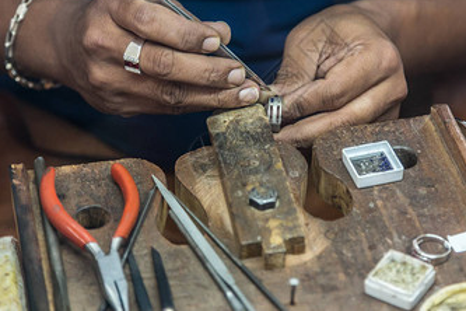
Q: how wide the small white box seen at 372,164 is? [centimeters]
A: 3.4 centimeters
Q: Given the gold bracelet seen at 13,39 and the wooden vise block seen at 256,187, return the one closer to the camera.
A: the wooden vise block
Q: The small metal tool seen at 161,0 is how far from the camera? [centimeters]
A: 75.9 centimeters
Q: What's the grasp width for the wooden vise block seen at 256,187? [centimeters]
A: 3.5 centimeters
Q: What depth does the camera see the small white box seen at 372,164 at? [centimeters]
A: 71.7 centimeters
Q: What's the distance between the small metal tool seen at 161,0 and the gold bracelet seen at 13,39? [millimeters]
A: 186 millimeters
